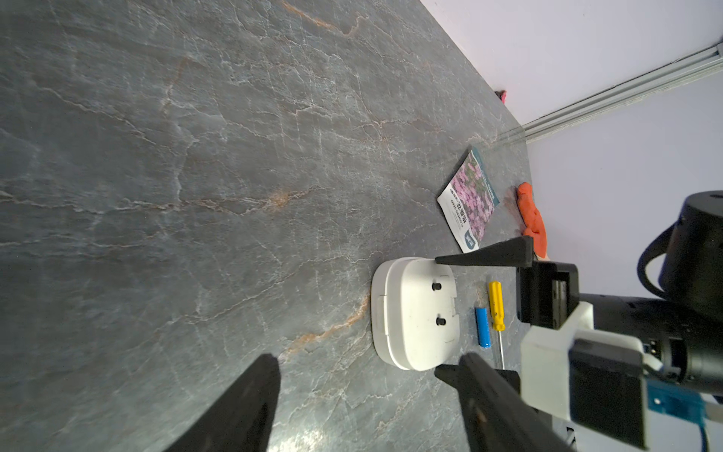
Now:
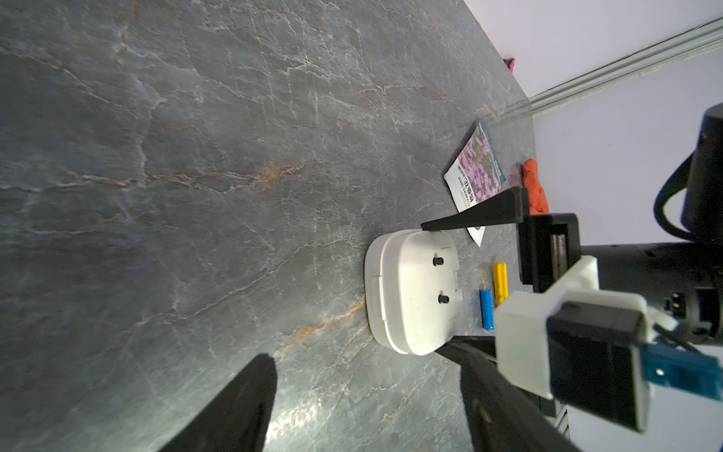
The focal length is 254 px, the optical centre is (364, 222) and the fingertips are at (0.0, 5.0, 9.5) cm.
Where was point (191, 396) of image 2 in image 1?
[208, 389]
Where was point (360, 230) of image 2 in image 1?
[358, 248]
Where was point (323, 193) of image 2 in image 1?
[325, 215]
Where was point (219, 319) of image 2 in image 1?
[233, 322]
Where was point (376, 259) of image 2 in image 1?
[382, 281]
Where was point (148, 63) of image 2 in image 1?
[186, 112]
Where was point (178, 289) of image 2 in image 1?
[201, 295]
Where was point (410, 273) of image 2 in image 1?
[411, 294]
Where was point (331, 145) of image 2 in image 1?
[332, 174]
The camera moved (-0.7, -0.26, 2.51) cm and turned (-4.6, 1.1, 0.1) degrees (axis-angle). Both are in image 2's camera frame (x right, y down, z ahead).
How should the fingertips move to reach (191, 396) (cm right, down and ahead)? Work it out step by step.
Same point in image 1: (208, 389)
Lens distortion: small
Corrected for the turn = (208, 389) rotated by (4.6, -1.1, -0.1) degrees = (209, 363)
Disparity in y = 363 − 396 = -33 px
Pixels from centre = 363 − 222 = 141 px
Depth = (focal length × move down − pixels from centre × move ahead) ÷ disparity = (254 × (-0.26) − 141 × 2.51) ÷ (-33) = (-66.04 − 353.91) ÷ (-33) = -419.95 ÷ (-33) = 12.7 cm
Right of the camera ≈ -8.7 cm
Down from the camera ≈ 8.2 cm
From the fingertips = (right, down, depth) − fingertips = (-8.7, 8.2, 12.7) − (0.0, 5.0, 9.5) = (-8.7, 3.2, 3.2) cm
If I closed now, would that point be between the fingertips? no
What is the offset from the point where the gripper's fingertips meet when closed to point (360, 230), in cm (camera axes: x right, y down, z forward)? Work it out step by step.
Same point in image 1: (358, 248)
Lens distortion: small
Corrected for the turn = (358, 248) rotated by (4.6, -1.1, -0.1) degrees = (353, 228)
Disparity in x = 353 − 360 = -7 px, too small to triangulate
Depth ≈ 21.1 cm
Right of the camera = (x − centre x) × depth ÷ focal length = (360 − 364) × 21.1 ÷ 254 = -0.3 cm
Down from the camera = (y − centre y) × depth ÷ focal length = (230 − 222) × 21.1 ÷ 254 = 0.7 cm
From the fingertips = (right, down, depth) − fingertips = (-0.3, 0.7, 21.1) − (0.0, 5.0, 9.5) = (-0.3, -4.3, 11.6) cm
If I closed now, would that point be between the fingertips? no
